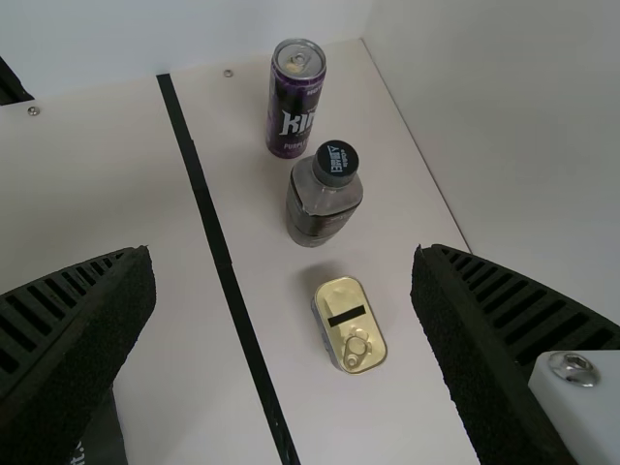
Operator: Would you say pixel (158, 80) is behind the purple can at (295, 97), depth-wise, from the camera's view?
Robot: Yep.
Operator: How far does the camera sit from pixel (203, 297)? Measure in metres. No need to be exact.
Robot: Around 0.44 m.
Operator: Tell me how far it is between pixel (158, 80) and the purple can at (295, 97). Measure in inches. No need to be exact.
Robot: Around 10 in.
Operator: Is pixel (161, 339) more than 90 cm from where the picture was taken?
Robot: Nope.
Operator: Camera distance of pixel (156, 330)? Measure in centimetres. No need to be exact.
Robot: Around 42 cm.
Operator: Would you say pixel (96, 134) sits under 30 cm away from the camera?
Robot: Nope.
